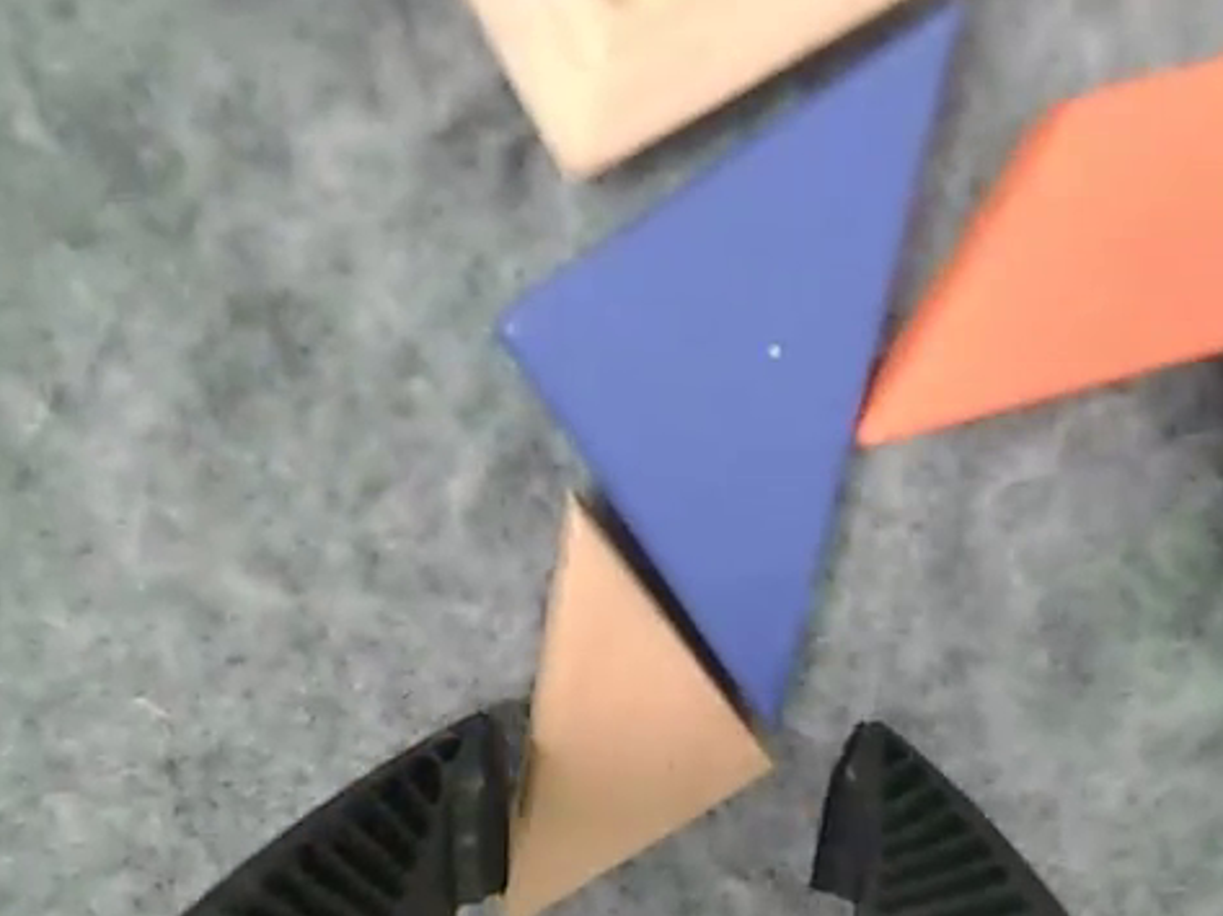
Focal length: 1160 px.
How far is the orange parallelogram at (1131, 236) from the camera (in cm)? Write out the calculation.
True size ~ 2.5 cm
Endpoints: (1093, 94), (1166, 366)
Size in pixels = sqrt((1166 - 1093)**2 + (366 - 94)**2) = 282 px
Depth = focal length * true size / size in pixels = 1160 * 2.5 / 282 = 10.3 cm
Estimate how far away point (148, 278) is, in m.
0.107
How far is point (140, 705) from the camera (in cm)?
12.0
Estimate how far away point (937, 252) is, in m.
0.113
